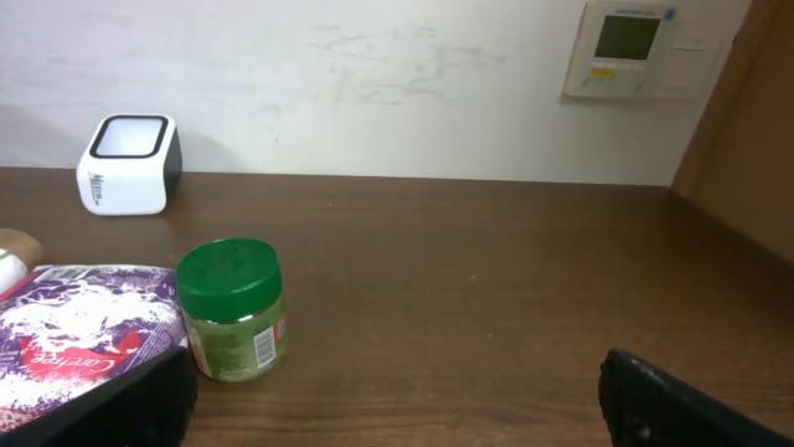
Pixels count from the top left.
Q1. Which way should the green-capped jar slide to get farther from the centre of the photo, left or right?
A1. Left.

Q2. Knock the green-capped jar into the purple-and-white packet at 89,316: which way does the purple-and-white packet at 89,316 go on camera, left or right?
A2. Left.

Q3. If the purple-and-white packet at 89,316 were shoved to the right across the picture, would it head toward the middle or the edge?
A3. The middle.

